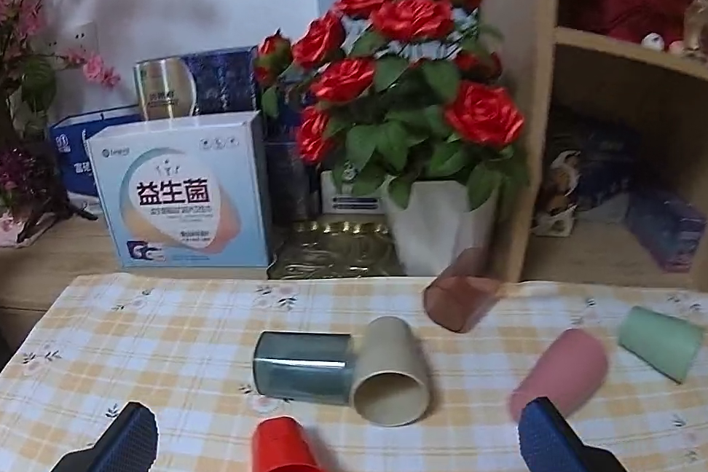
The way the white vase seen at x=437, y=226 must go, vertically in the frame, to land at the beige cup seen at x=384, y=360 is down.
Horizontal move in the image needed to bring the green cup seen at x=663, y=341 to the white vase seen at x=437, y=226: left.
The photo shows the green cup seen at x=663, y=341, relative to the beige cup seen at x=384, y=360, on the right.
Toward the green cup seen at x=663, y=341, the white vase seen at x=437, y=226 must move in the image in this vertical direction: down.
